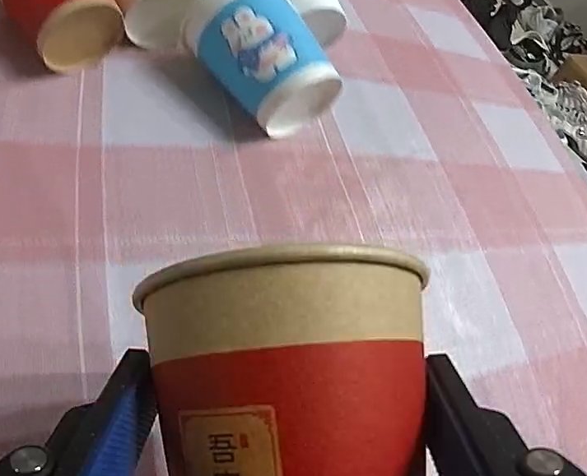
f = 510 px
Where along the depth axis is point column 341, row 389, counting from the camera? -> 9.3 cm
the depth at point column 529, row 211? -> 38.5 cm
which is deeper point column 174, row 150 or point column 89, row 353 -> point column 174, row 150
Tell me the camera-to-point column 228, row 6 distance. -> 29.2 cm
